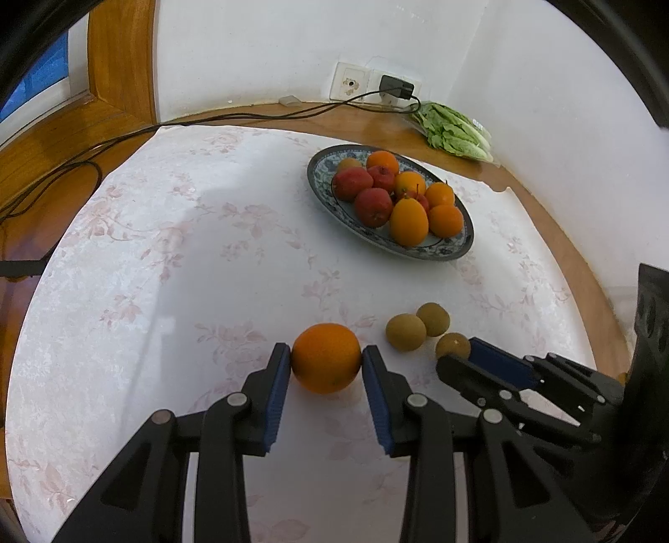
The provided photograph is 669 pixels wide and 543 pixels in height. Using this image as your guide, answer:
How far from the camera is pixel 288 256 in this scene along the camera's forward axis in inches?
6.96

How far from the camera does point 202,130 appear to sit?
27.0cm

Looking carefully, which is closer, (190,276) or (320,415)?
(320,415)

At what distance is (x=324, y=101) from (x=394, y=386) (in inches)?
20.60

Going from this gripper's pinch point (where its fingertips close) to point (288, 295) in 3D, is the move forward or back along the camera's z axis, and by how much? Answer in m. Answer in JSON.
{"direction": "forward", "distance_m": 0.029}

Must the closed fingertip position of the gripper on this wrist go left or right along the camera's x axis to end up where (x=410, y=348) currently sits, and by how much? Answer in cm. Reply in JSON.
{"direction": "right", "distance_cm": 5.3}

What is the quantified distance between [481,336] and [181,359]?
0.214 meters

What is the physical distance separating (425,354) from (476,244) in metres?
0.160

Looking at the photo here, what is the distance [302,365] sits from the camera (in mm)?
111

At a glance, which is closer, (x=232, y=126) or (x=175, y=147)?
(x=175, y=147)

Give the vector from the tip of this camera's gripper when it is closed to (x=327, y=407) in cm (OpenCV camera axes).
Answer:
(0.2, 3.1, -0.3)

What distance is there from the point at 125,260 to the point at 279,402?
149mm

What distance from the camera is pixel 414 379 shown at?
147 mm

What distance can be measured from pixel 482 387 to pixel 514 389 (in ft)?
0.060

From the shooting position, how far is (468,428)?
0.212 ft

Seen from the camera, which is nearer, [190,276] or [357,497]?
[357,497]

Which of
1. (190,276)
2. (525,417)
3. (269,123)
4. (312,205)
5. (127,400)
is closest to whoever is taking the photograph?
(525,417)

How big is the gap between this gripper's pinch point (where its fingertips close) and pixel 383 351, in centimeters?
4.4

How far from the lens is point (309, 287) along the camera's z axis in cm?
16.6

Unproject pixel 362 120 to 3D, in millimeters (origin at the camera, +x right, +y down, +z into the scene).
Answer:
(71, -300, 394)

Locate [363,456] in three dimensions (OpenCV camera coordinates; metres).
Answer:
(0.022, 0.092, 0.115)

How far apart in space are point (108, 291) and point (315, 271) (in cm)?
14.7

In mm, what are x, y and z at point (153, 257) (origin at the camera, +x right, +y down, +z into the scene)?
(-118, -19, 150)

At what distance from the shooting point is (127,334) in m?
0.119

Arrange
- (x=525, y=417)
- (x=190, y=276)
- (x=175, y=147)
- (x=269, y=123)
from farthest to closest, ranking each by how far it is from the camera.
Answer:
(x=269, y=123), (x=175, y=147), (x=190, y=276), (x=525, y=417)

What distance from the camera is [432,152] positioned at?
38.3 cm

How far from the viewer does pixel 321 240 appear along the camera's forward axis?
192mm
